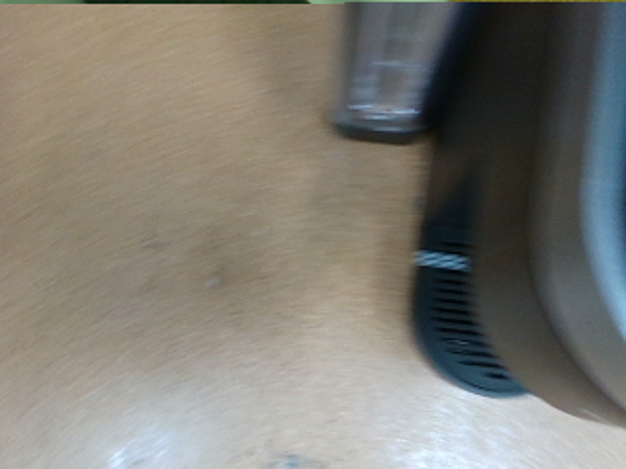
What is the Euclidean distance between pixel (576, 385) and the wooden table @ (196, 255)? In mm, please. Number only.
313
Estimate the camera's range to the wooden table @ (196, 255). In mm, please. Number only.
434
Depth of pixel (96, 344) from the viewer? In mm, please. Number only.
422
Would you say pixel (368, 198) is behind pixel (403, 28), depth-wise, from the camera's view?
yes
how far between pixel (560, 221) and pixel (233, 288)
In mm, please. Number only.
315
how far away is pixel (403, 28) from pixel (96, 344)
In mm, please. Number only.
316
